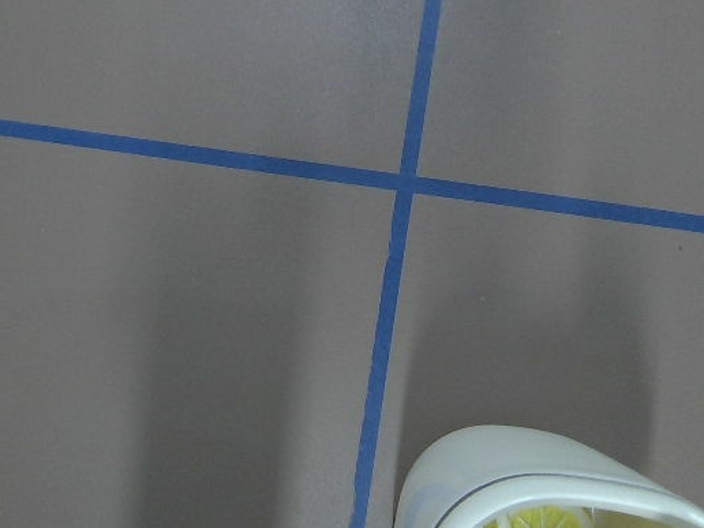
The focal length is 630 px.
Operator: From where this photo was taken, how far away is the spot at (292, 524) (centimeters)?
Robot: 37.6
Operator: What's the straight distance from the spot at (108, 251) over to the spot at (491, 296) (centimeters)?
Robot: 23.5
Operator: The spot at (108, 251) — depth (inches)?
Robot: 15.0
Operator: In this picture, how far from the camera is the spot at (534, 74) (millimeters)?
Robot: 386
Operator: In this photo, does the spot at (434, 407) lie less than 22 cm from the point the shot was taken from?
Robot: no
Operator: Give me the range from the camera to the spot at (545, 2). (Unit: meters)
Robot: 0.387
